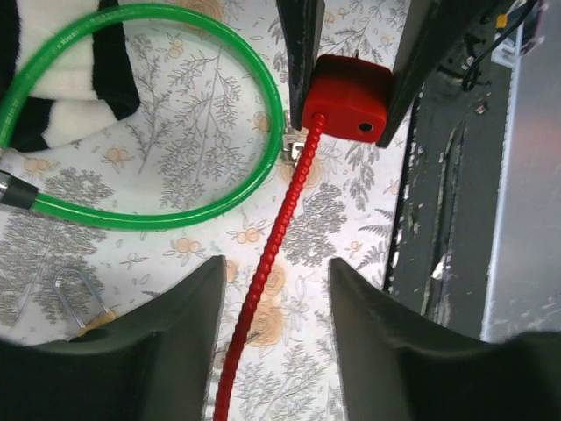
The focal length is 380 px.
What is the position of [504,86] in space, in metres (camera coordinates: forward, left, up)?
(0.438, -0.263, 0.146)

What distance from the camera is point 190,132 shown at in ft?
1.089

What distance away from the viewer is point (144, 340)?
0.222 ft

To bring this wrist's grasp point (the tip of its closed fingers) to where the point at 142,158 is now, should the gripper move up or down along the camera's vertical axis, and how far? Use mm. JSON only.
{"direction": "up", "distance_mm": 64}

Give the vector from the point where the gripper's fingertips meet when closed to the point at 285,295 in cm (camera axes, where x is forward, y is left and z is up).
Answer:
(19.5, -0.6, -5.7)

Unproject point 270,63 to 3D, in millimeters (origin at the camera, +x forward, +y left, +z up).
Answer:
(360, 10, 140)

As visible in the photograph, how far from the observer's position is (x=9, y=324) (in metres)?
0.280

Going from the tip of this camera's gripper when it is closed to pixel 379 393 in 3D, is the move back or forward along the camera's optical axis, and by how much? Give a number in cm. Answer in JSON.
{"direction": "back", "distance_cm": 7.7}

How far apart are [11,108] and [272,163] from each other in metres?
0.198

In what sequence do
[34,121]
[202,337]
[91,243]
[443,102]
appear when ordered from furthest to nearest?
[443,102] → [91,243] → [34,121] → [202,337]

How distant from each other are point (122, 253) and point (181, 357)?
0.247m

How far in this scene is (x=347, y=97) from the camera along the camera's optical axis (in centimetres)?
14.9

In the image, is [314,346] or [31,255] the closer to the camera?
[31,255]

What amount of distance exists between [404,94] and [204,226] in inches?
8.87

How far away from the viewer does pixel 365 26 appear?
0.394 meters

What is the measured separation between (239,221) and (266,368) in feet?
0.437

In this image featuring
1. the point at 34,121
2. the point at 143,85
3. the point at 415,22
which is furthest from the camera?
the point at 143,85

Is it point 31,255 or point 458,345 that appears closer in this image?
point 458,345

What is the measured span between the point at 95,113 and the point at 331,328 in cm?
27.6

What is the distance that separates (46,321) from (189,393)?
25.4 centimetres

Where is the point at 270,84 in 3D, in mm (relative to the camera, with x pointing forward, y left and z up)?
(345, 9, 115)

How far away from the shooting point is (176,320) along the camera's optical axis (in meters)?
0.083

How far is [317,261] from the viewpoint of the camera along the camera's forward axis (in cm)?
35.6

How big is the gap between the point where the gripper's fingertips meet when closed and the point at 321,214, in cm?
21.7

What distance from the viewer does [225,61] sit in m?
0.347

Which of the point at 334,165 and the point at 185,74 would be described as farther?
the point at 334,165

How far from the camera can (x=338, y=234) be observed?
36.5cm
